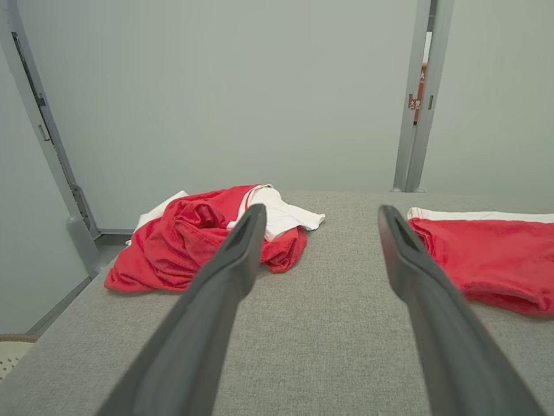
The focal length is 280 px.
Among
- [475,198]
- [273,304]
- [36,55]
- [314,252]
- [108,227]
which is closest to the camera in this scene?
[273,304]

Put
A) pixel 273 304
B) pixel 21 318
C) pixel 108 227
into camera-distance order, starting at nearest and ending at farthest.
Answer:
pixel 273 304
pixel 21 318
pixel 108 227

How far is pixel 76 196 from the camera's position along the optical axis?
92.0cm

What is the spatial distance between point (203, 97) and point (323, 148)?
0.334 m

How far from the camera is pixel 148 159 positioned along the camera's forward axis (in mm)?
845

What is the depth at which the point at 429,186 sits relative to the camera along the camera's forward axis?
75.7cm

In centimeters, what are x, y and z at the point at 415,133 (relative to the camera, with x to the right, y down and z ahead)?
(36.4, -19.8, 70.1)

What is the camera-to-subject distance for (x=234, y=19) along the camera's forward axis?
2.118ft

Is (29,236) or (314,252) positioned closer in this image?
(314,252)

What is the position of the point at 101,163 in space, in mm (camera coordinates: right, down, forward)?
(-505, -129, 872)

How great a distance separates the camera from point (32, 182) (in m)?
0.612

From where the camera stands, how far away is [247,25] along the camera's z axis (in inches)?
25.45

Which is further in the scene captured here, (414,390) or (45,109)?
(45,109)

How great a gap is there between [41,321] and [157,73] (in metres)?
0.618

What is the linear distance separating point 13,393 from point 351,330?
28.3cm

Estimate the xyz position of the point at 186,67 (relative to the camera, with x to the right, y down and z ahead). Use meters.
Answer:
(-0.223, -0.346, 0.713)

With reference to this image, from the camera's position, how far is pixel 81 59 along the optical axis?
739mm

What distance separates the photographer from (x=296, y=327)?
0.835ft

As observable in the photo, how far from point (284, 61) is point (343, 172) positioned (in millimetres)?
323

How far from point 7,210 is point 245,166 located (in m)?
0.497

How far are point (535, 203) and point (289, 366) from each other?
483mm

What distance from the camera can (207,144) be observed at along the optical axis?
31.43 inches

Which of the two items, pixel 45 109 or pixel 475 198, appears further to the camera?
pixel 45 109
